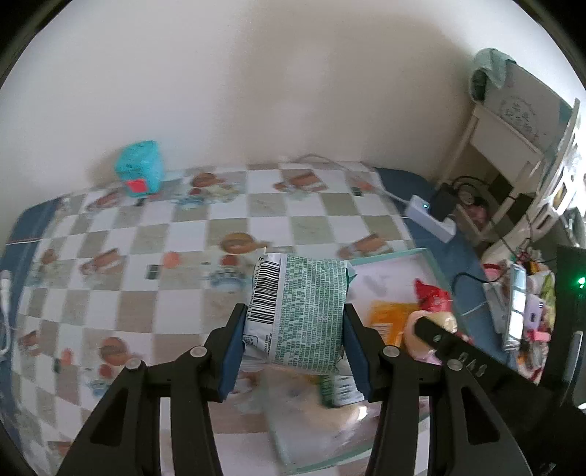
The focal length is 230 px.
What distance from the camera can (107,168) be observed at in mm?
356

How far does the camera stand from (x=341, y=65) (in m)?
0.30

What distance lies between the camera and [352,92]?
353mm

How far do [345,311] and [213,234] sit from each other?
0.27 meters

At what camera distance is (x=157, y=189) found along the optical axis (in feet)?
1.24

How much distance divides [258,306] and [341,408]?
0.15 m

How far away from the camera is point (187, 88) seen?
0.29 m

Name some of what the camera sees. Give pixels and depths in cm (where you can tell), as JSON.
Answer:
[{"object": "checkered tablecloth", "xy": [110, 256], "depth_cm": 28.4}, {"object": "mint-rimmed white tray", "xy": [388, 256], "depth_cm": 31.4}, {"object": "teal cube box", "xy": [139, 175], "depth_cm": 32.3}, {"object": "white chair", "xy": [513, 138]}]

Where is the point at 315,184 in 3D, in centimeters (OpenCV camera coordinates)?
(4.7, -13.2, 43.0)

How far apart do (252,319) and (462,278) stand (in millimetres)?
419

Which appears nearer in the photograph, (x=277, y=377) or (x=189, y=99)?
(x=277, y=377)

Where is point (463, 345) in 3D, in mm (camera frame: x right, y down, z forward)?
(95, 52, 90)

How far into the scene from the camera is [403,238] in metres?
0.37

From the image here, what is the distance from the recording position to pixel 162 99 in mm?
291

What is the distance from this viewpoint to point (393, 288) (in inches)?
12.25

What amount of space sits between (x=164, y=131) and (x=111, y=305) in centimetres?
32.9

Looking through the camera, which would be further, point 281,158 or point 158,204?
point 281,158

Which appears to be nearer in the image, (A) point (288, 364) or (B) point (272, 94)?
(A) point (288, 364)
